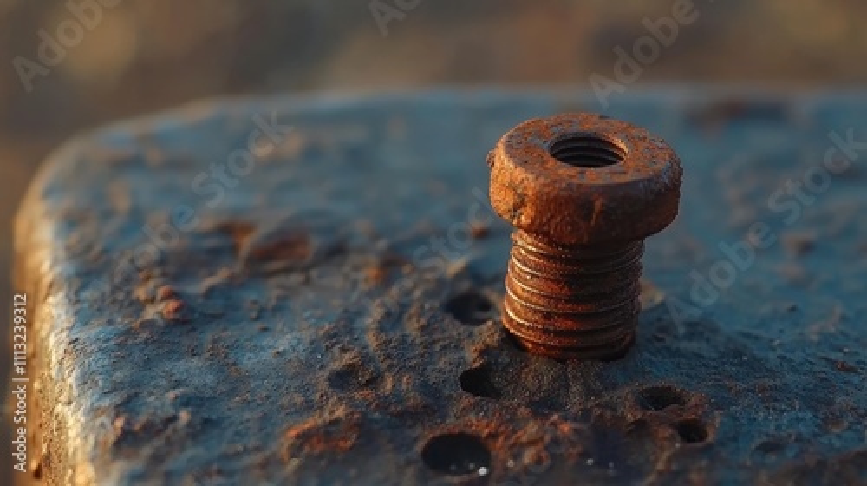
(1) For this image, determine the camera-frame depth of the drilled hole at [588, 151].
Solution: 18.9 cm
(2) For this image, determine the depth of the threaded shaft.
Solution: 19.0 cm
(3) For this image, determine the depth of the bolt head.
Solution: 17.7 cm
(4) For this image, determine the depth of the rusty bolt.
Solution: 17.8 cm
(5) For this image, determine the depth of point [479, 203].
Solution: 24.2 cm
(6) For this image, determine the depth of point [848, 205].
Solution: 24.2 cm
